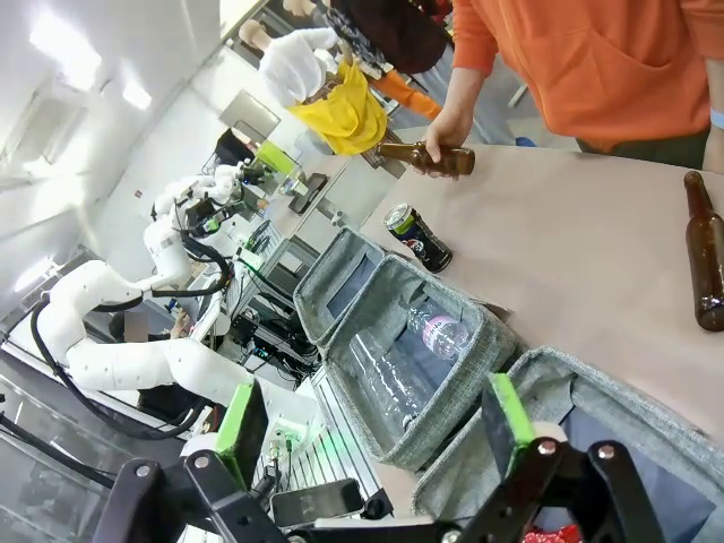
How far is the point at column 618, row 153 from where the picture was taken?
53 cm
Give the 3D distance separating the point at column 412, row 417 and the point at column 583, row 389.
24 cm
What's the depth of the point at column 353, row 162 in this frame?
236 cm
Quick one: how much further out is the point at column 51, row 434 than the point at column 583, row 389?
226 cm
